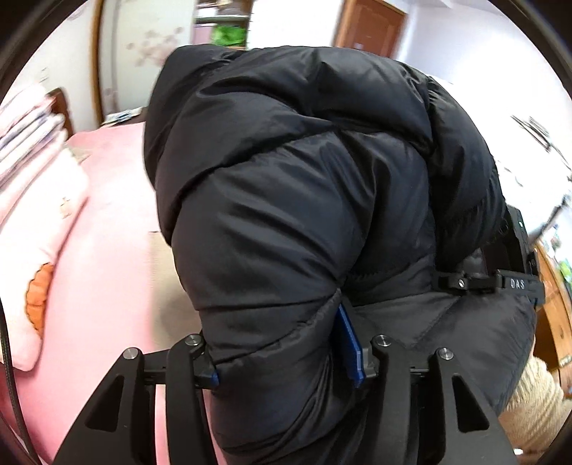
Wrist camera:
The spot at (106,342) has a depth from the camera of 29 cm.
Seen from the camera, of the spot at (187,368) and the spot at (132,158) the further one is the spot at (132,158).
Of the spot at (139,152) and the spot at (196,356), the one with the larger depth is the spot at (139,152).
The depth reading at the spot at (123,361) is 6 cm.
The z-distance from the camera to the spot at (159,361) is 7 cm.
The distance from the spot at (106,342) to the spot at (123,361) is 39 cm.
